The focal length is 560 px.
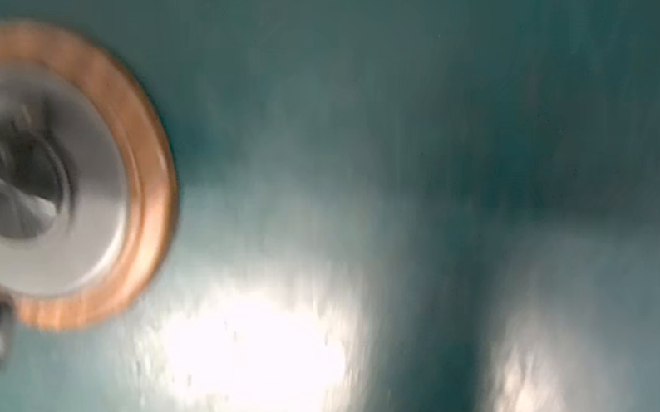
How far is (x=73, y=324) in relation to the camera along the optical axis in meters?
0.20

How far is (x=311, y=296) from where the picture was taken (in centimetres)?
18.1

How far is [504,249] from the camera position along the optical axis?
0.16m

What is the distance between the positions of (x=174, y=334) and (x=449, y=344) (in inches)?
3.68

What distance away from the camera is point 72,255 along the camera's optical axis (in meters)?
0.19

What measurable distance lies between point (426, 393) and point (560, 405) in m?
0.04

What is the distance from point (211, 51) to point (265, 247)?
2.32 inches

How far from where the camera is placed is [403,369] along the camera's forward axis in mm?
178

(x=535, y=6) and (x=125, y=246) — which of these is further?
(x=125, y=246)

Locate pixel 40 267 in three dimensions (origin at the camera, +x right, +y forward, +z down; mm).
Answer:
(-95, 192, 20)

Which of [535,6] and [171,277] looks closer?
[535,6]

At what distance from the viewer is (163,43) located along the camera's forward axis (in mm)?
179

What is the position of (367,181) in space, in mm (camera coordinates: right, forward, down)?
(12, 171, -7)

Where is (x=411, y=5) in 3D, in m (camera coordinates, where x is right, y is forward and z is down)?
(0.024, 0.161, -0.053)

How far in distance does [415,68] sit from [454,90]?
0.01 m

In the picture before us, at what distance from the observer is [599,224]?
0.515 feet

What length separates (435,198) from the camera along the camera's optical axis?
6.58 inches

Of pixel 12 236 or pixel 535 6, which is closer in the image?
pixel 535 6

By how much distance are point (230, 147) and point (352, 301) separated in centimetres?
6.0

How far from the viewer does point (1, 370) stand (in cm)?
21.5

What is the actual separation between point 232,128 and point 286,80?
0.074ft
